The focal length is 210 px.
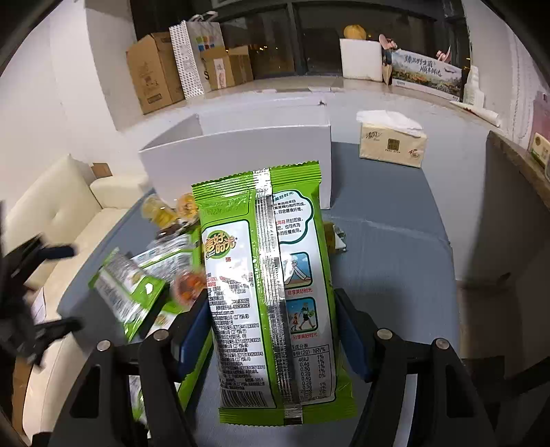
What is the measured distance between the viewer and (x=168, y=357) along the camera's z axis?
65mm

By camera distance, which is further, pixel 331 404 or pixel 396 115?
pixel 396 115

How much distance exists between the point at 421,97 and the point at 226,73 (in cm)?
75.8

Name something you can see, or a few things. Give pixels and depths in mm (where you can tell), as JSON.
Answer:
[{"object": "cream sofa", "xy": [69, 213]}, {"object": "green seaweed snack packet", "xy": [268, 292], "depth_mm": 97}, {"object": "bench", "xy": [395, 261], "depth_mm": 209}, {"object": "tissue pack", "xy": [392, 144], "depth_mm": 327}, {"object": "white box", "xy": [237, 155], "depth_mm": 245}]

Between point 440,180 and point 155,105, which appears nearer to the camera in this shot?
point 440,180

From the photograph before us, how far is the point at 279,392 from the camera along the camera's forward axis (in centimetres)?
8.5

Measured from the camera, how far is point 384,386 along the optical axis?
0.149 ft

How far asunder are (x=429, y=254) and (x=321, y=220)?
7.74 inches

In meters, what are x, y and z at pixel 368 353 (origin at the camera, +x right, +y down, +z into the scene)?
(0.036, 0.043, 0.064)

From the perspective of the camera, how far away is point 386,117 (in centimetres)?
30.3

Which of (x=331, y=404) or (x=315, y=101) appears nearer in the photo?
(x=331, y=404)

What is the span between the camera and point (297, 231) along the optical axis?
105 mm

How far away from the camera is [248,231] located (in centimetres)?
10.7

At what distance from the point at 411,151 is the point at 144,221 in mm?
519

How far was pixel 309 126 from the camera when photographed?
20.2cm

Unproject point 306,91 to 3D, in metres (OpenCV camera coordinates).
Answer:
(0.087, -0.364, 0.430)

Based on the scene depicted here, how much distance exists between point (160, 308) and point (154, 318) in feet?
0.044

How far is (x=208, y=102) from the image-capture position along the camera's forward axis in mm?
520
